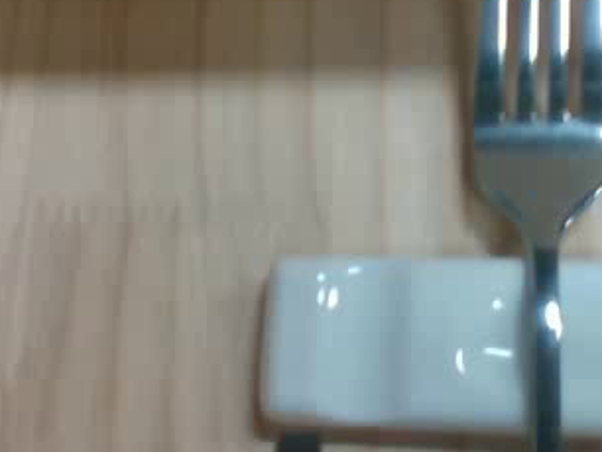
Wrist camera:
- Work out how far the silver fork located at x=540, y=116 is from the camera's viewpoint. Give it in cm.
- 24.3 cm
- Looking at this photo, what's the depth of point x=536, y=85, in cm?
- 24.3 cm
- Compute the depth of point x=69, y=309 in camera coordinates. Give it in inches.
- 10.1 in
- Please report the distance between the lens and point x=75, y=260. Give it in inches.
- 10.2 in
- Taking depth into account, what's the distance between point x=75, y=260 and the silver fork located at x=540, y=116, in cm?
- 10.3 cm
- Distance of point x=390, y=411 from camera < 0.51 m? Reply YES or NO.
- YES
